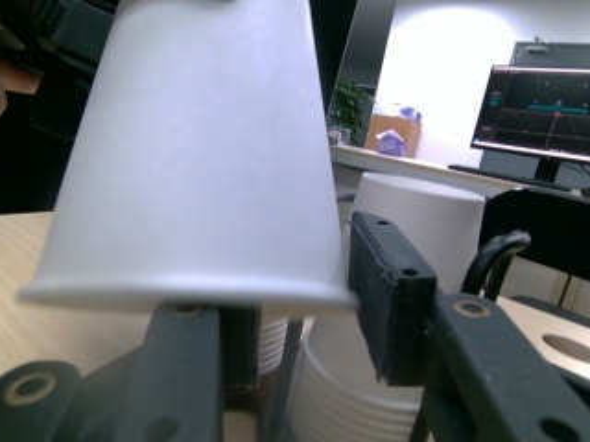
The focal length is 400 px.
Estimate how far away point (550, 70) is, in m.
1.575
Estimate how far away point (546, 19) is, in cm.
318.7
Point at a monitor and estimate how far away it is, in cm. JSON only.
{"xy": [576, 115], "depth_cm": 153.4}
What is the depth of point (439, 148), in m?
3.752
